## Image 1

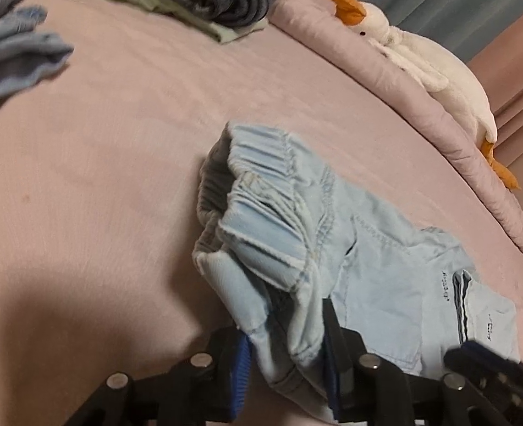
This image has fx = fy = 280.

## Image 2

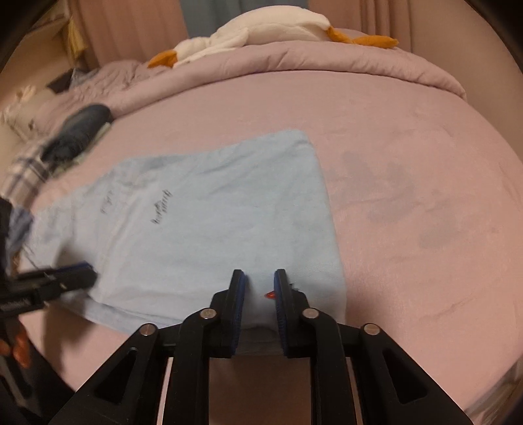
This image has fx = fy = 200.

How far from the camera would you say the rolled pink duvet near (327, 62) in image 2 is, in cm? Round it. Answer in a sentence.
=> The range from the camera to the rolled pink duvet near (327, 62) in image 2 is 39 cm.
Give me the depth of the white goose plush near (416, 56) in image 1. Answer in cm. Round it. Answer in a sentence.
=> The depth of the white goose plush near (416, 56) in image 1 is 58 cm.
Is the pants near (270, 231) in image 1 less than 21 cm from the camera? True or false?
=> true
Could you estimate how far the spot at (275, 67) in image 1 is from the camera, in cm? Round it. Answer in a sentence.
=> The spot at (275, 67) in image 1 lies at roughly 30 cm from the camera.
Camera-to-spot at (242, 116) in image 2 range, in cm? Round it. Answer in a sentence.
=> From where the picture was taken, the spot at (242, 116) in image 2 is about 29 cm away.
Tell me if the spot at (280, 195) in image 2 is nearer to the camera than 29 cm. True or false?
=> true
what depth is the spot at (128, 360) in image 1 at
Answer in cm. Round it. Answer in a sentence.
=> In camera coordinates, the spot at (128, 360) in image 1 has a depth of 9 cm.
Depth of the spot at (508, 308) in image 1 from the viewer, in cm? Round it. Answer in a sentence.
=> The range from the camera to the spot at (508, 308) in image 1 is 25 cm.
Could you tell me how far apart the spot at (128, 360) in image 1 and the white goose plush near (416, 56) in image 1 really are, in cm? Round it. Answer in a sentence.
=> The straight-line distance between the spot at (128, 360) in image 1 and the white goose plush near (416, 56) in image 1 is 83 cm.
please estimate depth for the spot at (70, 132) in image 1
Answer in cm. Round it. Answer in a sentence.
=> Looking through the camera, the spot at (70, 132) in image 1 is about 13 cm away.
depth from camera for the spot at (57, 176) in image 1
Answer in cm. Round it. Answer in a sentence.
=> The image puts the spot at (57, 176) in image 1 at a depth of 11 cm.
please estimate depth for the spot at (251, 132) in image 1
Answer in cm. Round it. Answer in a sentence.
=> The range from the camera to the spot at (251, 132) in image 1 is 14 cm.
